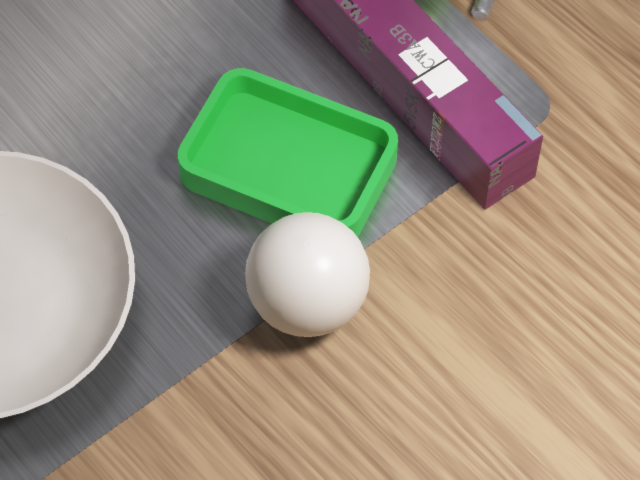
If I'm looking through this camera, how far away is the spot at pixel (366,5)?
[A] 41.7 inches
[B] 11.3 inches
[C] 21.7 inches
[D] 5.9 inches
[A] 41.7 inches

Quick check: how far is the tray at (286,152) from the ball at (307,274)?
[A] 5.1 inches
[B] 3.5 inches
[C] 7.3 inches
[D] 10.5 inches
[A] 5.1 inches

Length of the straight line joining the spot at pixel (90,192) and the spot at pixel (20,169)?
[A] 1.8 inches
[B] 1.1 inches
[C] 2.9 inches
[A] 1.8 inches

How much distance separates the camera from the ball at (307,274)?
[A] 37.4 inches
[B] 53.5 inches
[A] 37.4 inches

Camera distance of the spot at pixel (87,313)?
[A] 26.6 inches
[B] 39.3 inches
[B] 39.3 inches

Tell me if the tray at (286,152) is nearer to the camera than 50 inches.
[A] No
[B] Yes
[B] Yes

